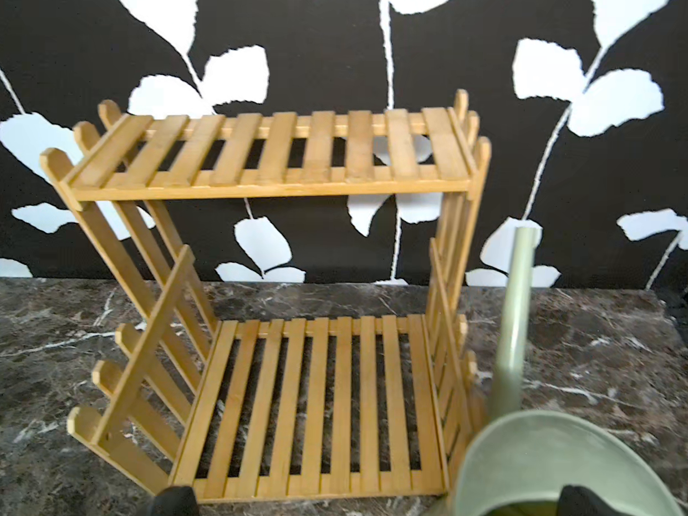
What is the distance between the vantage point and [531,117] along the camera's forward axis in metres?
0.410

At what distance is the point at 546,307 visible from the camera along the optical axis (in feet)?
1.707

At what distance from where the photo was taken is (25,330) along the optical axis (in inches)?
21.93

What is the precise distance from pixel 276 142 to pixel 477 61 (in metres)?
0.228

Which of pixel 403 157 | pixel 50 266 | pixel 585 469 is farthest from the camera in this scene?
pixel 50 266

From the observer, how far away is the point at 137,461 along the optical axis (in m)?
0.331

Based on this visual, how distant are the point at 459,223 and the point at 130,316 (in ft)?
1.610

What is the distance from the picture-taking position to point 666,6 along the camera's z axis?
0.335 meters

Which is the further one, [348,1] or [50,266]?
[50,266]

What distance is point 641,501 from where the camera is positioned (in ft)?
0.534

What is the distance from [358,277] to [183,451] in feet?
1.050

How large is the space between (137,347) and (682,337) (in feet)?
2.229

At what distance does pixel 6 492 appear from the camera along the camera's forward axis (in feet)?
1.321

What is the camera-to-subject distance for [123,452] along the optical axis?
314 millimetres

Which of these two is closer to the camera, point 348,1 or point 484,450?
point 484,450

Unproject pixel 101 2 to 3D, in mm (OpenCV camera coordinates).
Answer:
(-225, -222, 387)

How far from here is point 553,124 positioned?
41.1 cm

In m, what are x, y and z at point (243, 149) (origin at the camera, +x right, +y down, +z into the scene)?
(-0.074, -0.074, 0.291)

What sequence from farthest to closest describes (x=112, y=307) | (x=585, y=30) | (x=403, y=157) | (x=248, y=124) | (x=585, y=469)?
(x=112, y=307) > (x=585, y=30) > (x=248, y=124) > (x=403, y=157) > (x=585, y=469)

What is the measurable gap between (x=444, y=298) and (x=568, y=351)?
0.246 metres

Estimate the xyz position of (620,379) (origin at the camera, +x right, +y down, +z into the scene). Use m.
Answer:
(0.350, 0.143, 0.434)

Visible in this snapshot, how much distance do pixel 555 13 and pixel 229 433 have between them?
50.8cm

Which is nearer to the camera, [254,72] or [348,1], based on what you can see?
[348,1]
